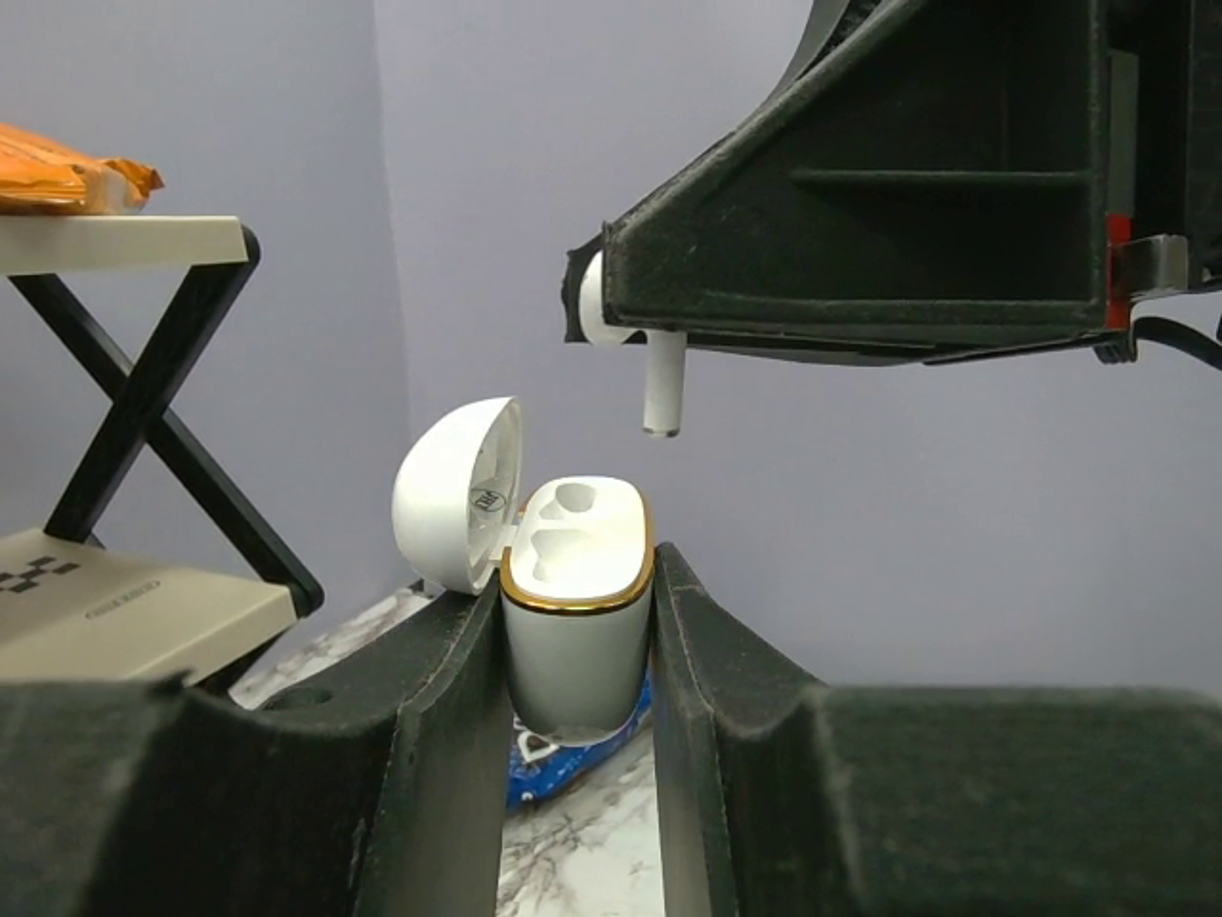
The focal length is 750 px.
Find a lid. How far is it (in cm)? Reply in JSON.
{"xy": [455, 486], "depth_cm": 10.1}
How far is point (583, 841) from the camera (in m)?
0.55
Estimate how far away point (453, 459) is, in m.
0.10
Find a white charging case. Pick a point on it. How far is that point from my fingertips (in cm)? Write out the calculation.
Where the fingertips would meet: at (584, 562), depth ≈ 14.9 cm
White charging case: at (569, 553), depth ≈ 11.4 cm
Forward = object depth - fingertip depth = 11.4 - 14.9 = -3.5 cm
Right of the fingertips ≈ -0.1 cm
Down from the fingertips ≈ -0.6 cm
Distance = √(forward² + right² + down²) = √((-3.5)² + (-0.1)² + (-0.6)²) = 3.6 cm
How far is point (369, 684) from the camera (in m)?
0.08
